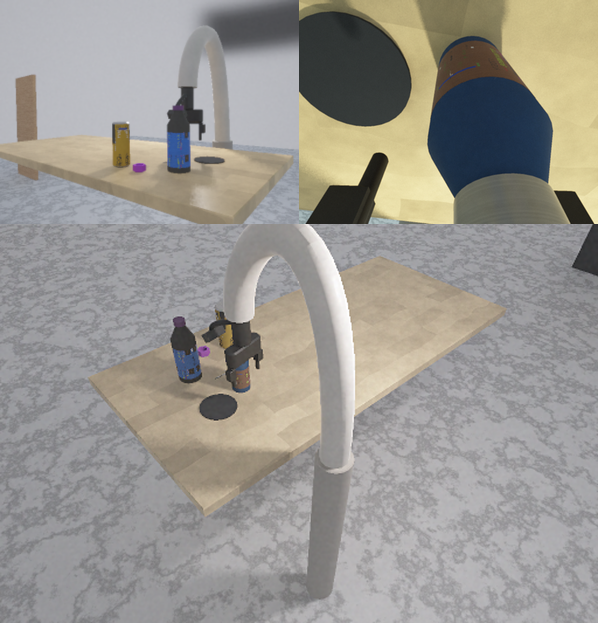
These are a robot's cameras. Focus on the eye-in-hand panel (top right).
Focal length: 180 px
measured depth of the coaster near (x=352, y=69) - 14 cm.
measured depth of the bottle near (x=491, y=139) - 5 cm.
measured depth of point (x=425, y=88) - 16 cm.
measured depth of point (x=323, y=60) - 14 cm.
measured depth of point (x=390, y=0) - 12 cm.
